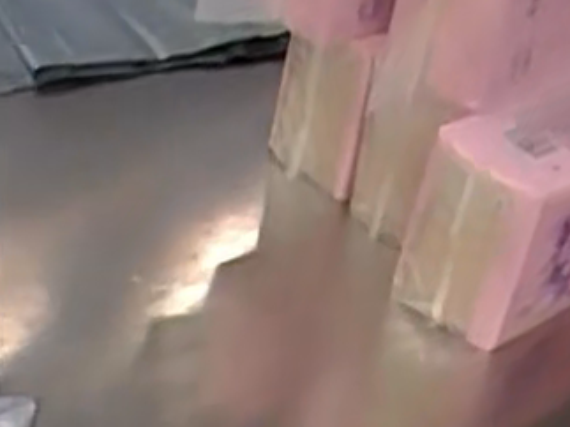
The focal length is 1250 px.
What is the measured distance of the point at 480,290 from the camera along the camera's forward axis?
32.86 inches

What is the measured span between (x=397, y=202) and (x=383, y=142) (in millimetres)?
49

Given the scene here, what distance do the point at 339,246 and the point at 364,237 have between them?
0.026 metres

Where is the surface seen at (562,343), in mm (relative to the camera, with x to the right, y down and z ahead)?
(207, 98, 966)

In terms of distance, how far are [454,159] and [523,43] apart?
107 millimetres

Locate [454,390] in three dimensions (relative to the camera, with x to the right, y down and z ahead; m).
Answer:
(0.117, 0.123, 0.884)

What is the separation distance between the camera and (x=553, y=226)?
32.40 inches

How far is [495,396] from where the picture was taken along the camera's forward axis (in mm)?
921

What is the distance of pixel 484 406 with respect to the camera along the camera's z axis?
916 mm

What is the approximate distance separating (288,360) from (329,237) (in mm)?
105

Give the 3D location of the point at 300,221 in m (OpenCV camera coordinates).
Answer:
(0.012, 0.006, 0.994)

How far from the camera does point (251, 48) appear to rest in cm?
114.1

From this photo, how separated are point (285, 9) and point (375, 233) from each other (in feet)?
0.598

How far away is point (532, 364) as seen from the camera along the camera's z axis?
3.097 ft

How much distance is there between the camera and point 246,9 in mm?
935

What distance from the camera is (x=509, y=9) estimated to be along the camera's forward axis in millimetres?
848

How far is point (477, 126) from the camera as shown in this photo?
87.3 cm
